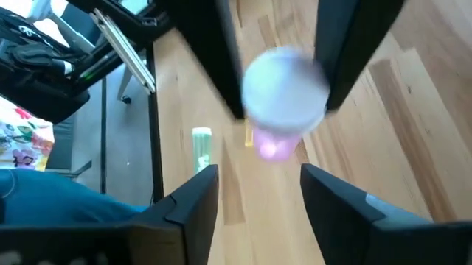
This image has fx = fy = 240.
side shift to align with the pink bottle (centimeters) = 0.3 right
